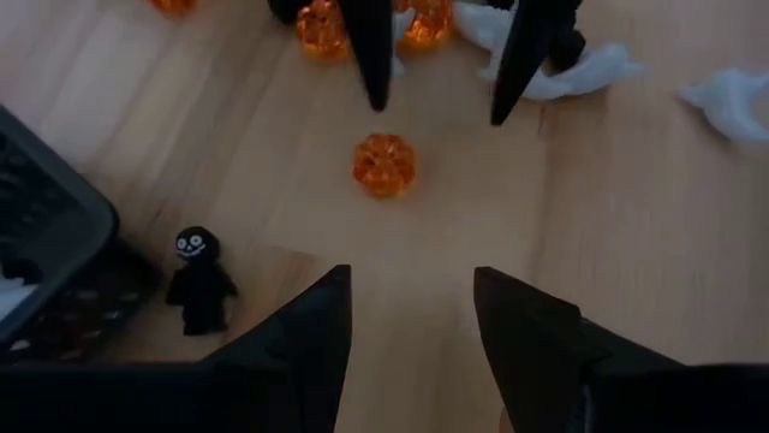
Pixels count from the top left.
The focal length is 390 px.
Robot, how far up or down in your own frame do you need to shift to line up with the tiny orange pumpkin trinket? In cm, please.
2.6 up
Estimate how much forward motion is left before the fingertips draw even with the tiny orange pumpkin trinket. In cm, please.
4.2
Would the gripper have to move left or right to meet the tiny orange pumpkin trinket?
left
